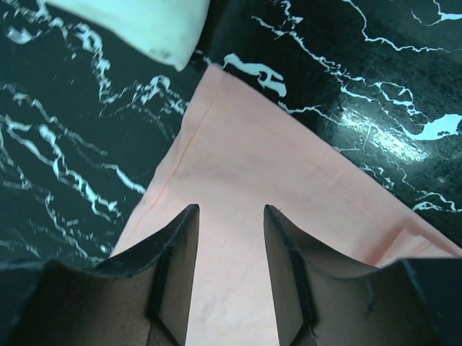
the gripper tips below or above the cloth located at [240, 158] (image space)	below
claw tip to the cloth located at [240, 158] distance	3.4 in
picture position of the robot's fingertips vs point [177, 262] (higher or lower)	higher
